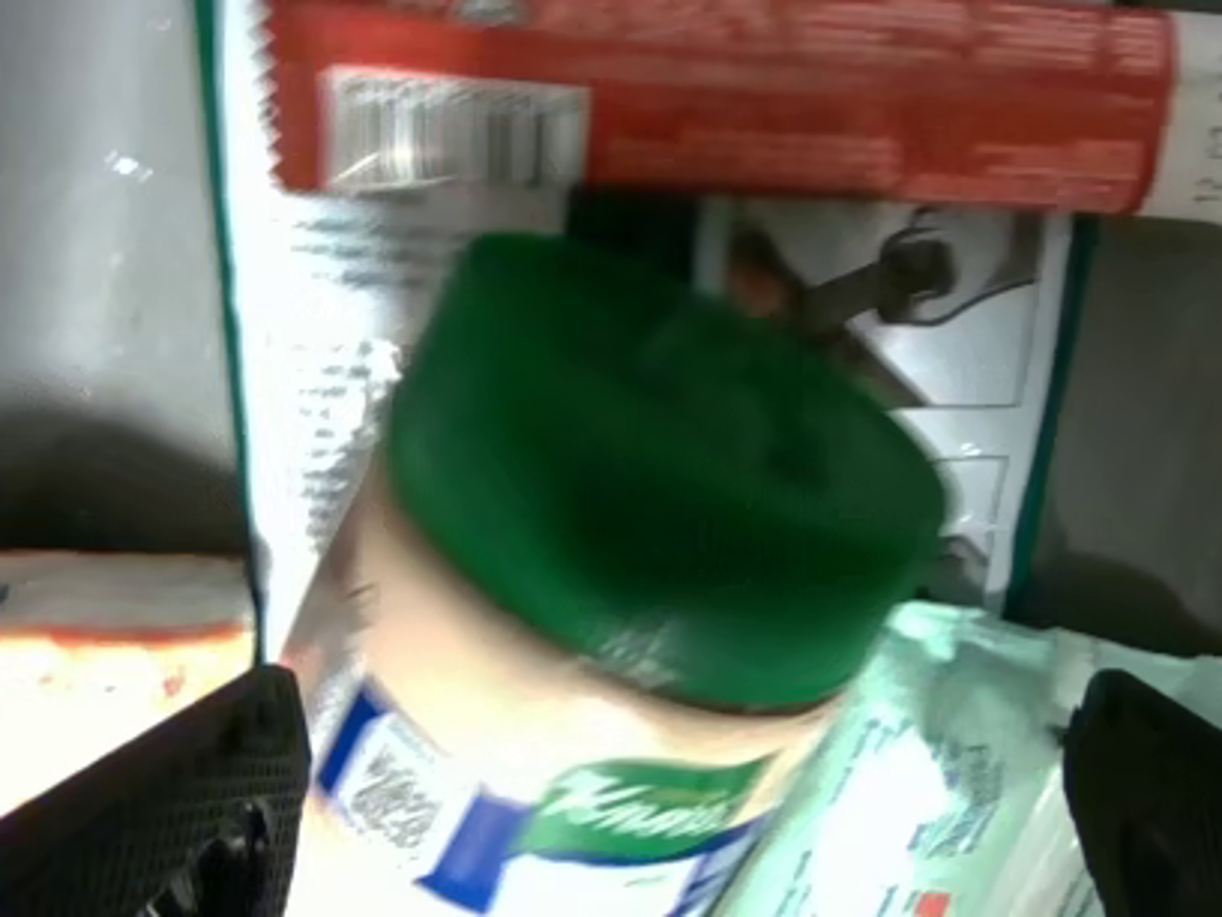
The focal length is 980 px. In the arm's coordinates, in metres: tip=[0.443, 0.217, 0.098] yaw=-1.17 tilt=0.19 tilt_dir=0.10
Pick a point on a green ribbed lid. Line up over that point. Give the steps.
Green ribbed lid: pixel (669, 492)
Spot straight below the gripper: (671, 720)
Error right in the picture ~ 0.000 m
Error up in the picture ~ 0.023 m
Picture right, in the arm's axes = (cos(yaw), sin(yaw)) = (cos(-1.17), sin(-1.17)) = (0.390, -0.921)
Picture up, in the arm's axes = (-sin(yaw), cos(yaw)) = (0.921, 0.390)
Move = error right * picture right + error up * picture up = 0.000 * (0.390, -0.921) + 0.023 * (0.921, 0.390) = (0.021, 0.009) m
Target = tip + move = (0.443, 0.217) + (0.021, 0.009) = (0.464, 0.226) m
Length of the move = sqrt(0.021**2 + 0.009**2) = 0.023 m
Already lined up (within 0.02 m)? 0.023 >= 0.02, so no
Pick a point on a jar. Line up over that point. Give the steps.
Jar: pixel (630, 552)
Spot straight below the gripper: (671, 720)
Error right in the picture ~ -0.004 m
Error up in the picture ~ 0.018 m
Picture right, in the arm's axes = (cos(yaw), sin(yaw)) = (cos(-1.17), sin(-1.17)) = (0.390, -0.921)
Picture up, in the arm's axes = (-sin(yaw), cos(yaw)) = (0.921, 0.390)
Move = error right * picture right + error up * picture up = -0.004 * (0.390, -0.921) + 0.018 * (0.921, 0.390) = (0.015, 0.011) m
Target = tip + move = (0.443, 0.217) + (0.015, 0.011) = (0.458, 0.228) m
Length of the move = sqrt(0.015**2 + 0.011**2) = 0.019 m
Already lined up (within 0.02 m)? 0.019 < 0.02, so yes
